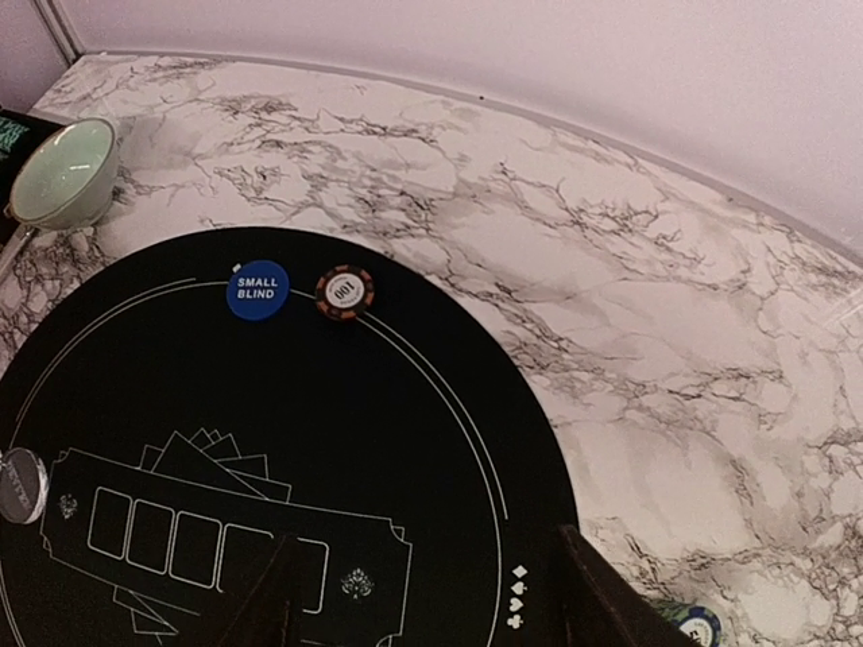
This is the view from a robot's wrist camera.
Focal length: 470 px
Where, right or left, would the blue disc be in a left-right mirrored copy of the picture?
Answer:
Right.
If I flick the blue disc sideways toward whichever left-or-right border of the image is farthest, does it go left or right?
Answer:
Right.
